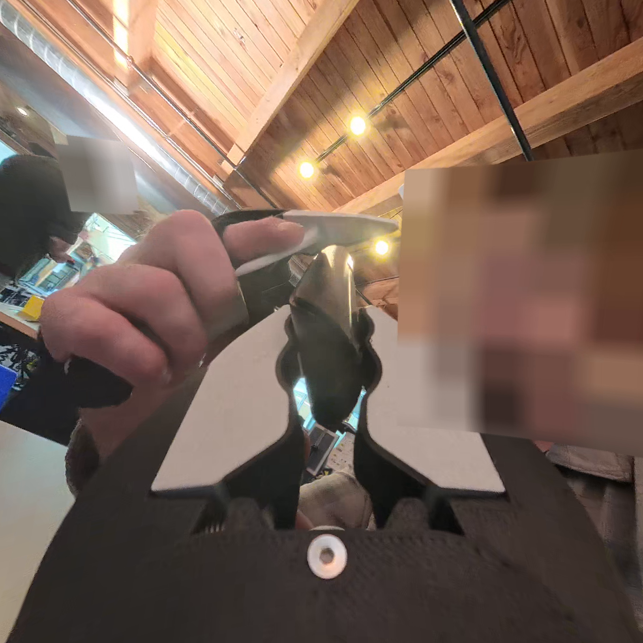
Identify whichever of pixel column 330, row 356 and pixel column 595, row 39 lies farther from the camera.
pixel column 595, row 39
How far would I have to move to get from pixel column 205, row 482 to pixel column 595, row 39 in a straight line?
2.72 m
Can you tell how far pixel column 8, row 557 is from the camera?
0.28 m
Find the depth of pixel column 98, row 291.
0.14 m
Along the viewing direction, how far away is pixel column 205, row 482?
0.06 m
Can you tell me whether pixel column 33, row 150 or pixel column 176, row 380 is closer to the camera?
pixel column 176, row 380
